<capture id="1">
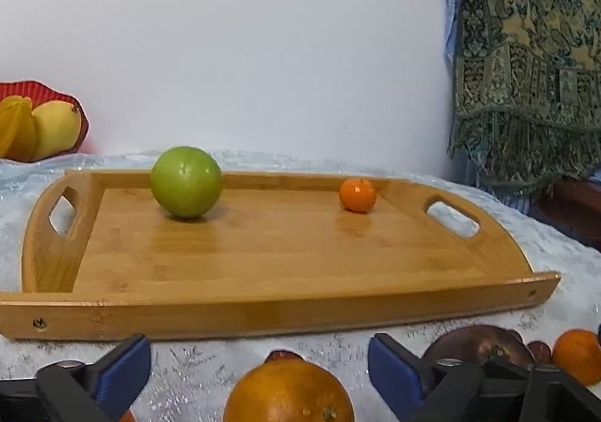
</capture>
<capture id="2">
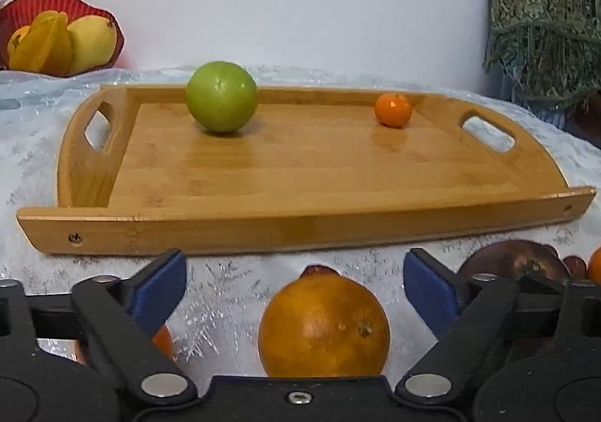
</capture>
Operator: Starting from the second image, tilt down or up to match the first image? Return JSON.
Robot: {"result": "up"}
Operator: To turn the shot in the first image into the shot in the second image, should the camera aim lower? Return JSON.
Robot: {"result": "yes"}
